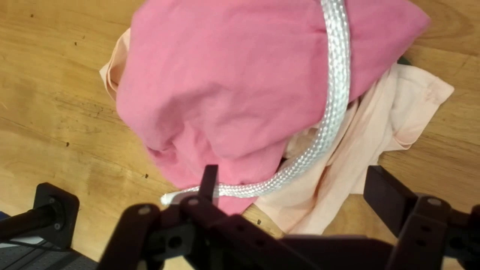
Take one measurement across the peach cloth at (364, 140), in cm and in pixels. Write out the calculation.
True size ≈ 21.2 cm
Edge pixels: (280, 228), (430, 73)
Apparent size = sqrt((430 - 280)^2 + (228 - 73)^2) = 216 px
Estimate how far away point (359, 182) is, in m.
0.259
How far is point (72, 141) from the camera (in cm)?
39.8
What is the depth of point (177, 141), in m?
0.281
